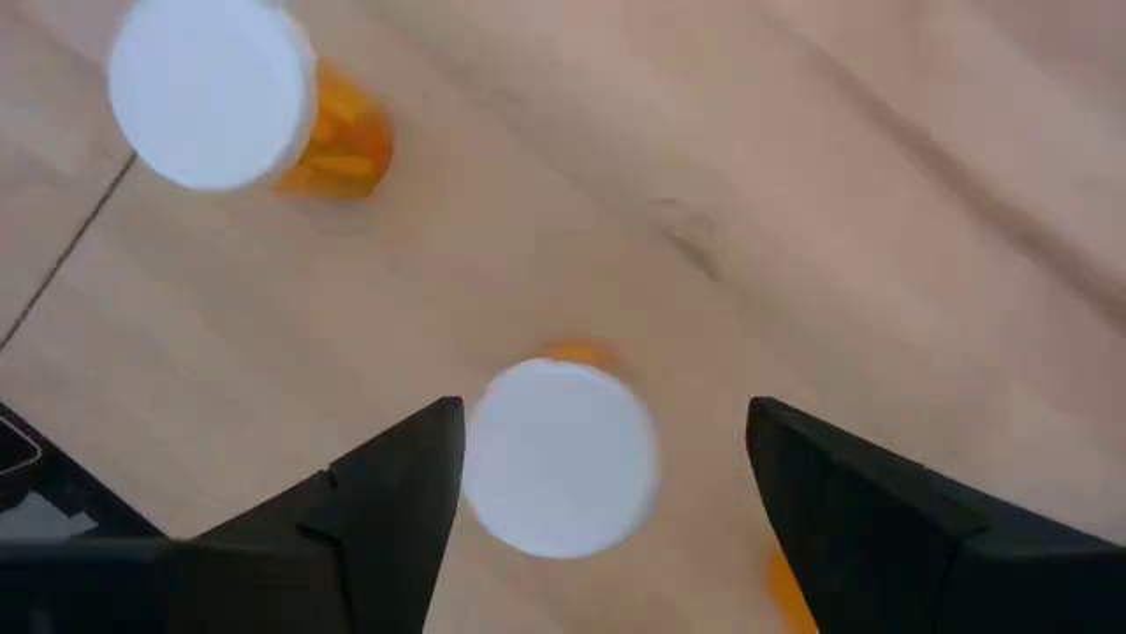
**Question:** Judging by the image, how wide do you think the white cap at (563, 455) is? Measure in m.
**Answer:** 0.046 metres

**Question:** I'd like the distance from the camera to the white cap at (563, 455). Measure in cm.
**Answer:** 12.5 centimetres

